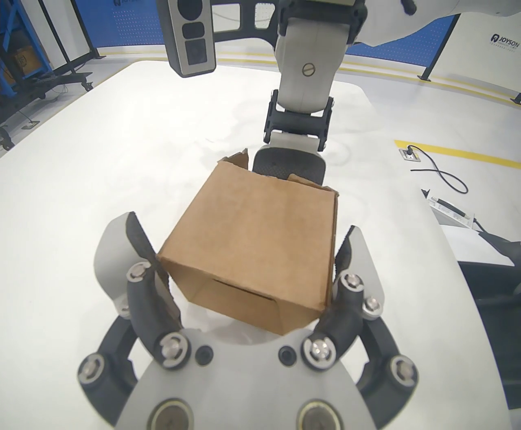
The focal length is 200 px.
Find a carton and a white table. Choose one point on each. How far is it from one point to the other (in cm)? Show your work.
Carton: at (261, 239), depth ~ 9.4 cm
White table: at (78, 183), depth ~ 22.6 cm
Gap across the image ~ 21.8 cm
Depth gap = 22.6 - 9.4 = 13.2 cm
Distance = sqrt(gap across the image**2 + depth gap**2) = sqrt(21.8**2 + 13.2**2) = 25.5 cm
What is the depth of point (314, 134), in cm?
15.8
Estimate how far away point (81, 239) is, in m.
0.182
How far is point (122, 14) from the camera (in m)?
2.150
